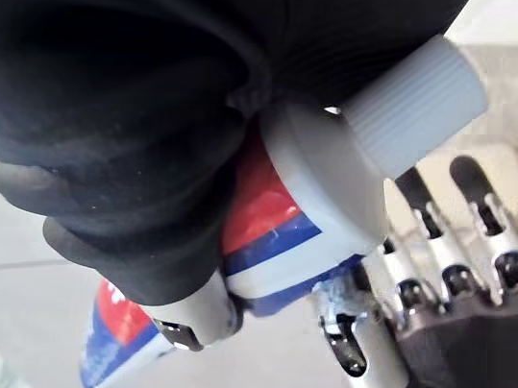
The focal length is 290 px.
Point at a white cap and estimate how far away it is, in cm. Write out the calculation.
Location: (403, 115)
Endpoints: (389, 71), (442, 142)
Size in the image = √((442 - 389)² + (142 - 71)²) = 89 px
Physical size ≈ 2.4 cm
Distance from the camera = focal length · physical size / size in the image = 290 · 2.4 / 89 = 7.8 cm
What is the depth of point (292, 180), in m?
0.07
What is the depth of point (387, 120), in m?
0.08
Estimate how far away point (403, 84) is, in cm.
7.6
